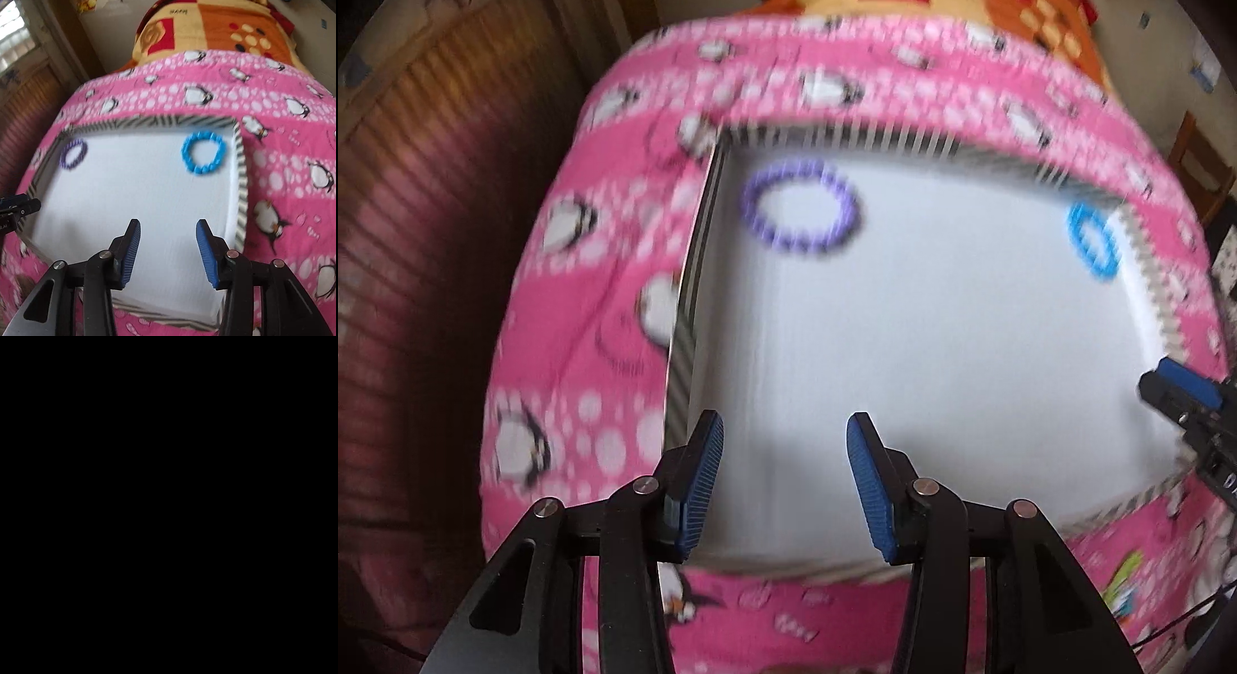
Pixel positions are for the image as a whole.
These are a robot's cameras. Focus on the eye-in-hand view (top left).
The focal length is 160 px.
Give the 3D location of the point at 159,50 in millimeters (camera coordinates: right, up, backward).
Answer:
(-21, 325, -350)

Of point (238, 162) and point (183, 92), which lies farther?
point (183, 92)

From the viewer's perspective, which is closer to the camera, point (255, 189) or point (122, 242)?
point (122, 242)

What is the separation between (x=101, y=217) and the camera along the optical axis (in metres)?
0.184

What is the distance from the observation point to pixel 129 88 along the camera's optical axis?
1.092ft

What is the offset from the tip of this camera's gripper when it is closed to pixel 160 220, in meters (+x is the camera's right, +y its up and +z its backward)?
(-0.007, -0.008, -0.042)

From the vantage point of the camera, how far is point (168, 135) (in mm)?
230

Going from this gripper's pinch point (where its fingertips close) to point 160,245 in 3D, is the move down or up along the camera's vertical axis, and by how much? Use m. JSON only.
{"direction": "down", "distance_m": 0.031}

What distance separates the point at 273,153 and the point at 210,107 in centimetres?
12.7

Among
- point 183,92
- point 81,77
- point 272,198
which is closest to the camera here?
point 272,198

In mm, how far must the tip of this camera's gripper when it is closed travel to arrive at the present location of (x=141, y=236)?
53

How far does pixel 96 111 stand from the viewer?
33.1 centimetres

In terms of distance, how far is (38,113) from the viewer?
0.416m

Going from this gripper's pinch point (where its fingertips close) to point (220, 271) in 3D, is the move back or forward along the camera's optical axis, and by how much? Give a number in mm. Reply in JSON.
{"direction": "back", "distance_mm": 61}

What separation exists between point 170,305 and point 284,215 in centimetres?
15.7

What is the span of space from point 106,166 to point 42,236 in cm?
16.8

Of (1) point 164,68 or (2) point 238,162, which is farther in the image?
(1) point 164,68

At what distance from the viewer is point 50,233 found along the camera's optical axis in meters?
0.186

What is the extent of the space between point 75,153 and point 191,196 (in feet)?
0.747

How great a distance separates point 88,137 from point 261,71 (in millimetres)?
384

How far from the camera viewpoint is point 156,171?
7.98 inches

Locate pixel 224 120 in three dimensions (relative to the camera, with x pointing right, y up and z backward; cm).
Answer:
(7.2, 6.2, -19.1)

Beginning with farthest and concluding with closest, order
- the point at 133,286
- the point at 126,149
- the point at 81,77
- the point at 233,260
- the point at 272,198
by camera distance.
1. the point at 81,77
2. the point at 126,149
3. the point at 272,198
4. the point at 133,286
5. the point at 233,260

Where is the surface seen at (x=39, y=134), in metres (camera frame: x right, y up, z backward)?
(-0.472, 0.137, -0.440)

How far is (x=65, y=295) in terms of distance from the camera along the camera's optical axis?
0.139ft

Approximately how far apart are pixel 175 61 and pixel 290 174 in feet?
1.090

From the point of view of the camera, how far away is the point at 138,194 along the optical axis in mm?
191
